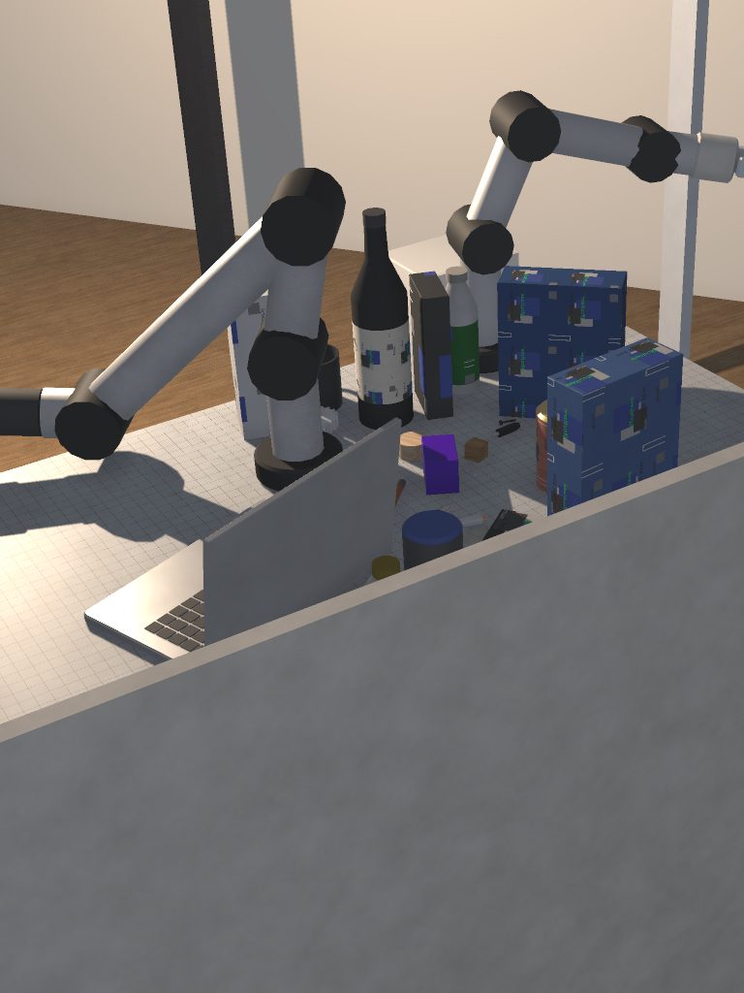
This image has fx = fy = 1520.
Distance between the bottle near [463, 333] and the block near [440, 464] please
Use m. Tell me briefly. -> Around 0.28 metres, point to point.
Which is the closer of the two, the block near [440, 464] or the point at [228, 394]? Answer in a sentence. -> The block near [440, 464] is the nearer one.
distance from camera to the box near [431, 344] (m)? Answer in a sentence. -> It's roughly 2.05 metres from the lens.
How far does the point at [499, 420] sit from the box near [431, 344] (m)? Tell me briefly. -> About 0.15 metres apart.
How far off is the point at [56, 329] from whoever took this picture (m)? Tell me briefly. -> About 4.56 metres.
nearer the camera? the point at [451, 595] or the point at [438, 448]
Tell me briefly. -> The point at [451, 595], by the look of it.
